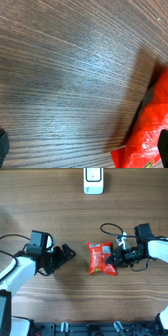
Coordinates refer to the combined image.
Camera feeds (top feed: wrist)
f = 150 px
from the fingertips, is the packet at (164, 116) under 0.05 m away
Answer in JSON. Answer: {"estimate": false}
